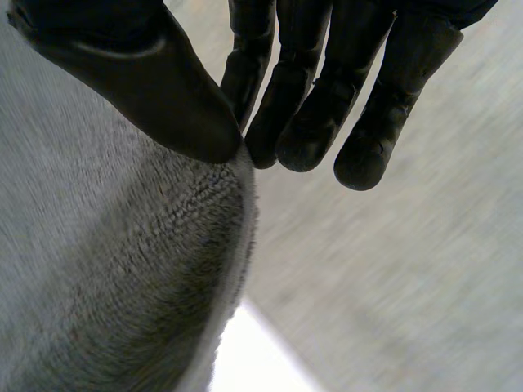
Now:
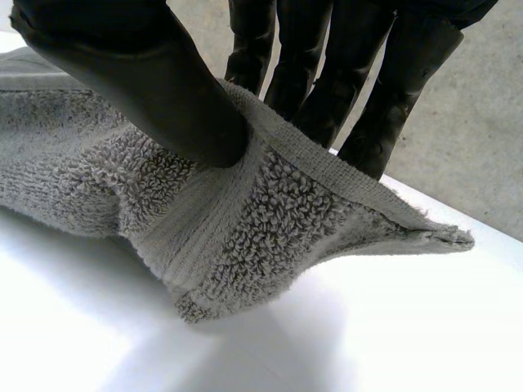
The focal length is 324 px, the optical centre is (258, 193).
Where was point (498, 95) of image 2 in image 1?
[359, 302]
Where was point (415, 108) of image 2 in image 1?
[291, 282]
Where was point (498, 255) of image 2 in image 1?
out of view
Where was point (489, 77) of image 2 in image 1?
[356, 283]
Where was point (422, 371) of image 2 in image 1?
out of view
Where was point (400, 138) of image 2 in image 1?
[272, 305]
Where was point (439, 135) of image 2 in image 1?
[304, 317]
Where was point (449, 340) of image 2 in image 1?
out of view
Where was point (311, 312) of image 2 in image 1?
out of view
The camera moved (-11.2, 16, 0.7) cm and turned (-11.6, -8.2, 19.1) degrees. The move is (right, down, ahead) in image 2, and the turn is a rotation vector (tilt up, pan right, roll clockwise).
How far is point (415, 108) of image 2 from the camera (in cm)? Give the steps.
Match in image 1: (291, 282)
Lens distortion: small
Without the rotation = (291, 282) rotated by (11.6, 8.2, -19.1) degrees = (353, 194)
Disparity in y = 194 - 108 = 86 px
Pixels from centre = 194 - 193 = 1 px
Depth = (focal length × move down - pixels from centre × move ahead) / disparity = (324 × 16 - 1 × 0.7) / 86 = (5184 - 0.7) / 86 = 5183.3 / 86 = 60.3 cm
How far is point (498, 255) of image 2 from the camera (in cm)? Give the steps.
Match in image 1: out of view, so can't triangulate
Depth by eye ≈ 47.7 cm
